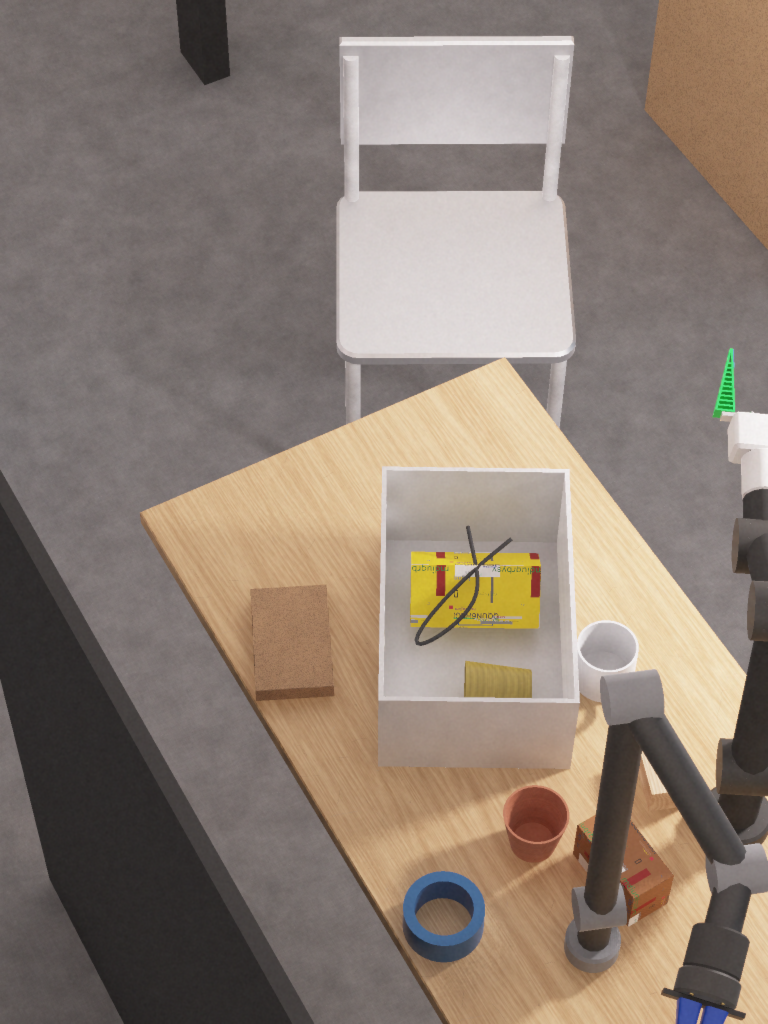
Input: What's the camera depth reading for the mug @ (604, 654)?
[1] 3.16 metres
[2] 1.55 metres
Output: [1] 3.16 metres
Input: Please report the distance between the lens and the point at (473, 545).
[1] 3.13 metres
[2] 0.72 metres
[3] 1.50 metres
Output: [1] 3.13 metres
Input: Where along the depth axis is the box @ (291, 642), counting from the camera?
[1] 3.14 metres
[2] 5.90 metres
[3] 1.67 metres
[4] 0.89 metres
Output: [1] 3.14 metres
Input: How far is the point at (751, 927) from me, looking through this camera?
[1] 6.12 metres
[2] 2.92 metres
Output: [2] 2.92 metres
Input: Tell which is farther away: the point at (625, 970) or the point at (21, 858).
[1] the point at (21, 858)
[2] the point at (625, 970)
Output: [1] the point at (21, 858)
